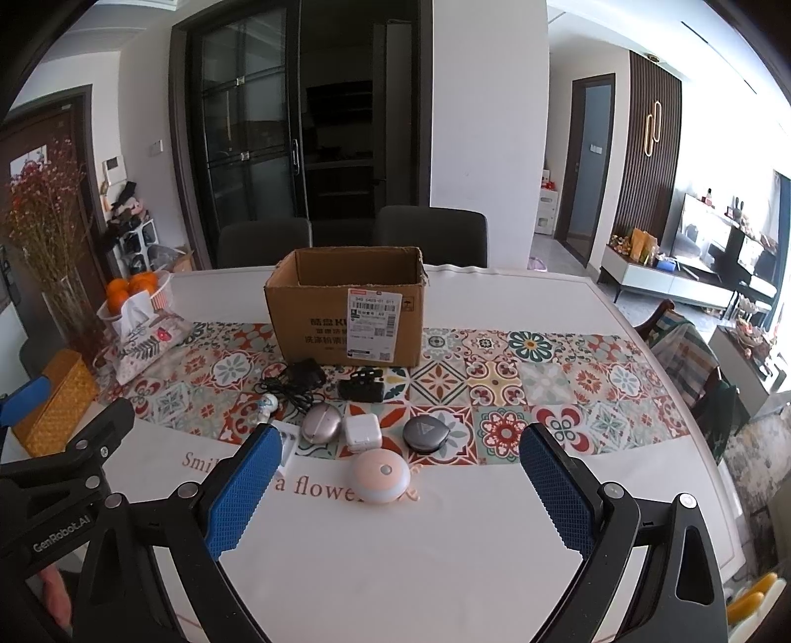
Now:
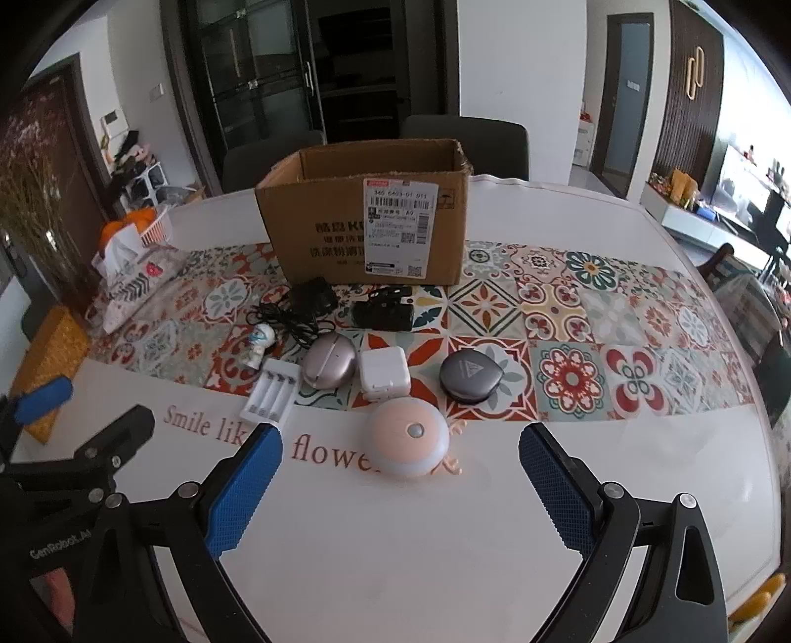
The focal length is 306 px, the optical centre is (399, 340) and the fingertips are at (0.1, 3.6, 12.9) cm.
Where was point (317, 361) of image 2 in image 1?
[312, 423]
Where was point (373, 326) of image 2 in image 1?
[353, 398]
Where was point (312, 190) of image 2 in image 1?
[308, 294]
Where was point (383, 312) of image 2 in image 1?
[361, 388]
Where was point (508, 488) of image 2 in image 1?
[460, 513]
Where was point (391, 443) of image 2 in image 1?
[369, 478]
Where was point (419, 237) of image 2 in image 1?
[388, 332]
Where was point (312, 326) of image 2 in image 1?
[307, 396]
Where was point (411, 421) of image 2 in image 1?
[383, 463]
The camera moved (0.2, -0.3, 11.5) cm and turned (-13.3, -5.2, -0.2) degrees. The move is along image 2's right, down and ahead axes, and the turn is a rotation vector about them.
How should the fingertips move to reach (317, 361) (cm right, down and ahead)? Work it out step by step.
Match in image 1: (312, 423)
Lens distortion: too large to triangulate
Depth ~ 28.9 cm
Right of the camera ~ -8.0 cm
Down from the camera ~ 2.0 cm
From the fingertips = (right, down, depth) - fingertips = (-8.0, 2.0, 28.9) - (0.1, 3.6, 12.9) = (-8.1, -1.6, 16.0) cm
If I closed now, would that point be between the fingertips? no
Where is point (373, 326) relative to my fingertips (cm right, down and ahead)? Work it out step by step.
Match in image 1: (353, 398)
Lens distortion: small
Corrected for the turn = (353, 398) rotated by (13.3, 5.2, 0.2) degrees = (382, 326)
Disparity in x = 382 - 373 = 9 px, too small to triangulate
Depth ~ 33.9 cm
Right of the camera = (x - centre x) * depth / focal length = (373 - 399) * 33.9 / 306 = -2.9 cm
Down from the camera = (y - centre y) * depth / focal length = (326 - 340) * 33.9 / 306 = -1.6 cm
From the fingertips = (right, down, depth) - fingertips = (-2.9, -1.6, 33.9) - (0.1, 3.6, 12.9) = (-3.0, -5.2, 21.0) cm
If I closed now, would that point be between the fingertips? no
